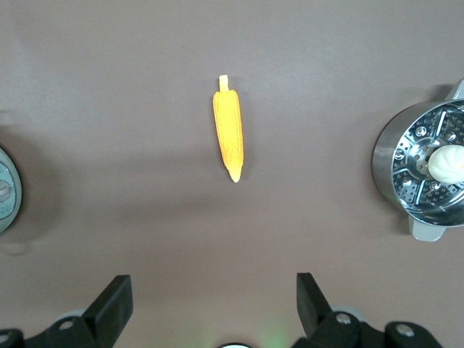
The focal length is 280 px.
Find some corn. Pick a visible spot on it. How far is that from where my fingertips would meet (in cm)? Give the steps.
Where the fingertips would meet: at (215, 277), depth ≈ 16.4 cm
Corn: at (226, 105), depth ≈ 53.1 cm
Forward = object depth − fingertip depth = 53.1 − 16.4 = 36.7 cm
Right of the fingertips ≈ -0.3 cm
Down from the fingertips ≈ -19.1 cm
Distance = √(forward² + right² + down²) = √(36.7² + (-0.3)² + (-19.1)²) = 41.4 cm
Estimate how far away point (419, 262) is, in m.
0.627
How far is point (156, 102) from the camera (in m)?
0.571
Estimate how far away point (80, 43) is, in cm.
55.1
